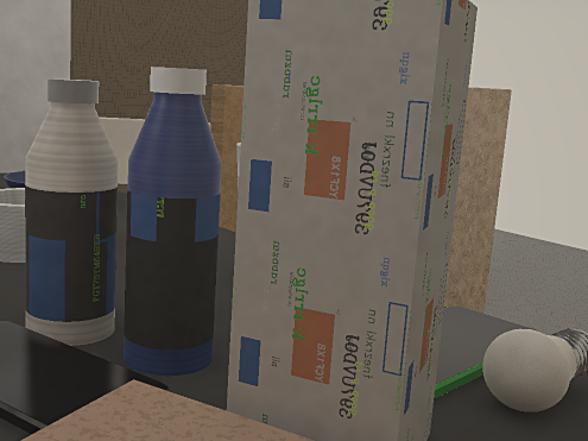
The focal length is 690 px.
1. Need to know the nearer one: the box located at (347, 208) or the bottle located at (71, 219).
box
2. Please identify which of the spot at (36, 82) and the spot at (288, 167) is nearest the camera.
spot at (288, 167)
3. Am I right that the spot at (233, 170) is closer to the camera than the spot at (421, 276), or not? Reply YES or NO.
NO
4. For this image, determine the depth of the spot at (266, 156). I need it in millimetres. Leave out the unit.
264
